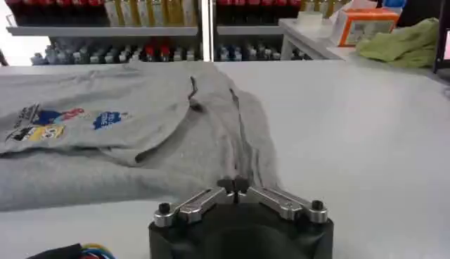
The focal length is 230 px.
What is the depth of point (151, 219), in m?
0.198
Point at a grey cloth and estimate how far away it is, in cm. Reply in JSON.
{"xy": [162, 154], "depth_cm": 27.0}
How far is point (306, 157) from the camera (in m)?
0.275
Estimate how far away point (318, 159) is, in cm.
27.3
